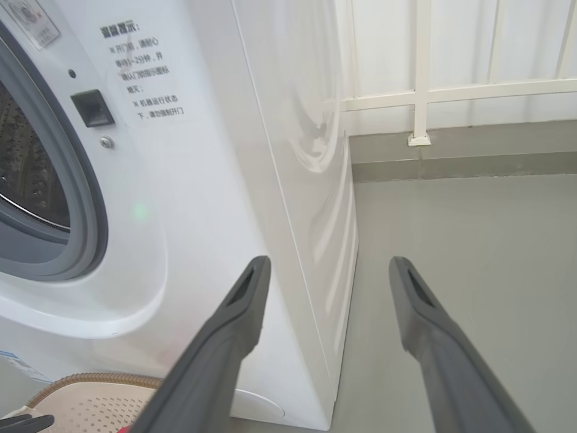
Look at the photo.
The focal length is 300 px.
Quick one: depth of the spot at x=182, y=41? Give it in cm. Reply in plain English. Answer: Estimated at 15.5 cm.
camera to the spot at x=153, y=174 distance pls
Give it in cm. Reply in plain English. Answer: I'd say 20.7 cm.
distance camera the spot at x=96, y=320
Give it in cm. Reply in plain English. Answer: Somewhere near 38.6 cm.
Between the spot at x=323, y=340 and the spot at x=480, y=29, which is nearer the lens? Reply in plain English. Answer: The spot at x=323, y=340.
